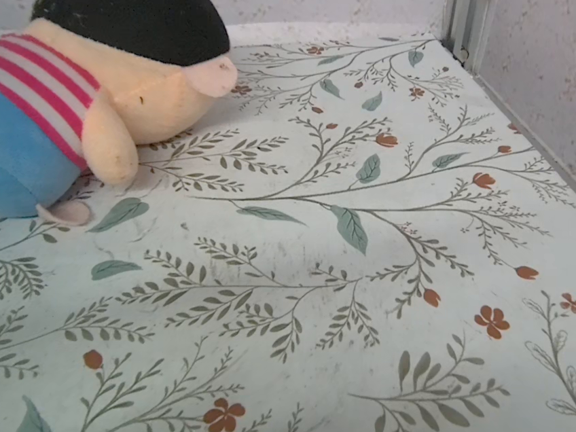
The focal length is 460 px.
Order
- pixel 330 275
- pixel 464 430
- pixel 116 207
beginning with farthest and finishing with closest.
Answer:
pixel 116 207
pixel 330 275
pixel 464 430

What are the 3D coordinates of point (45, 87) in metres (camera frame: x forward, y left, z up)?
(0.251, 0.115, 0.059)

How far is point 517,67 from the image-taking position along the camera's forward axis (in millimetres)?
411

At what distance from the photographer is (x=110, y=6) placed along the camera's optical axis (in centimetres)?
26.6

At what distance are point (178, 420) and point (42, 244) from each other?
0.419 feet

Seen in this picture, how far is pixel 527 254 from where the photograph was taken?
0.235 metres

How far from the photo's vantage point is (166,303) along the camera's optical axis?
0.764 ft

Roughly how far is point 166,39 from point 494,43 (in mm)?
341

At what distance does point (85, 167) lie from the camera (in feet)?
0.913

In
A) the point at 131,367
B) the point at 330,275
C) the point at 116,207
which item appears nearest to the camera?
the point at 131,367

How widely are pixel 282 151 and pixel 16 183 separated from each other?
5.70 inches

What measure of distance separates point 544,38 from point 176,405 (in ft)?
1.272

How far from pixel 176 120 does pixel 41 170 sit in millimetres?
75

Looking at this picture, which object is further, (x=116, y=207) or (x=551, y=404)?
(x=116, y=207)

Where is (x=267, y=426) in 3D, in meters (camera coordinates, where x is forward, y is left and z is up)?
(0.186, 0.006, -0.078)

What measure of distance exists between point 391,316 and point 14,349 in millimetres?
165

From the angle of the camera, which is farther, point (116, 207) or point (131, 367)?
point (116, 207)

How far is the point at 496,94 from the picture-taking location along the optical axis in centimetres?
44.9

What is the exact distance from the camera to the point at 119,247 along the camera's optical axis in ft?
0.857

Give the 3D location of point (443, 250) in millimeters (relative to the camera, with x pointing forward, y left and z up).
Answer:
(242, -88, -18)

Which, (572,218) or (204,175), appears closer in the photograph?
(572,218)

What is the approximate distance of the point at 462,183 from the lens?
28.1cm

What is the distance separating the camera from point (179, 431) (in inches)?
7.45
